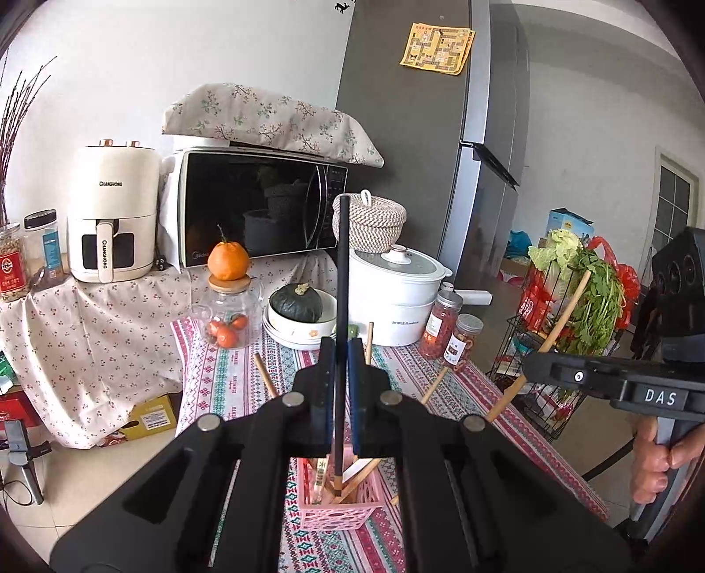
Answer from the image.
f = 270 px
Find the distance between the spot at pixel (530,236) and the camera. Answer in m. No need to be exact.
Roughly 2.35 meters.
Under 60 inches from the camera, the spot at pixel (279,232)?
yes
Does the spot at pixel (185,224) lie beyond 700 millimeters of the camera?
no
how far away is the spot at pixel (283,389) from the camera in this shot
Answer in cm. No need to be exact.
The depth is 42 centimeters.
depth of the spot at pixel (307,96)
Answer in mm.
Looks like 871 millimeters.
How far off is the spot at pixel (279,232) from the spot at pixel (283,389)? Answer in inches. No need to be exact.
16 inches
